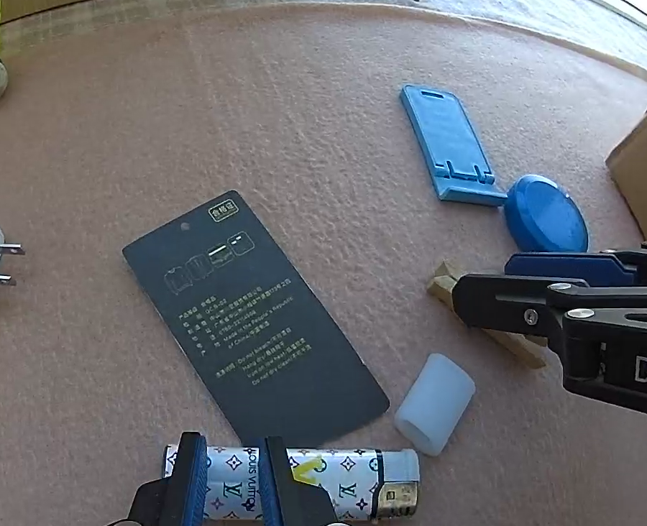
- pixel (499, 350) depth (from camera): 180 mm
- pixel (199, 194) depth (from camera): 180 mm
- pixel (5, 466) depth (from camera): 112 mm
- pixel (305, 401) depth (from camera): 150 mm
- pixel (219, 32) depth (from camera): 240 mm
- pixel (549, 34) depth (from camera): 366 mm
